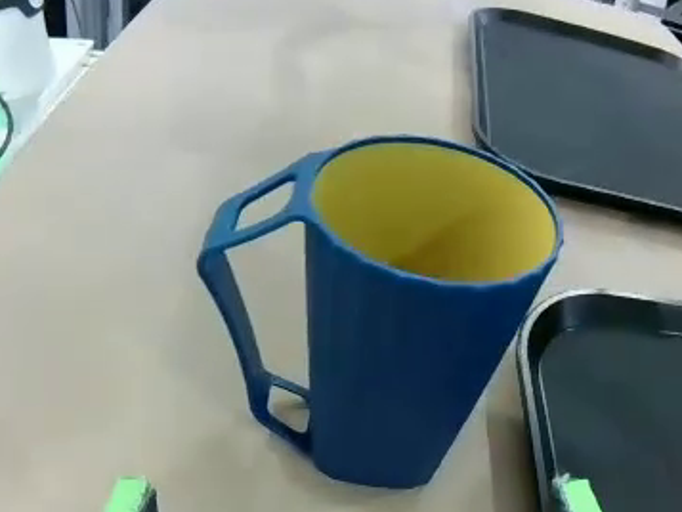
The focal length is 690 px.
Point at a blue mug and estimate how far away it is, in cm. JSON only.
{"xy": [432, 237], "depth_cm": 24.8}
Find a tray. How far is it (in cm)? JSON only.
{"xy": [614, 123], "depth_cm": 53.0}
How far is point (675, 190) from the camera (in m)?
0.465
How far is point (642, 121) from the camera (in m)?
0.543
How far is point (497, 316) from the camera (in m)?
0.186
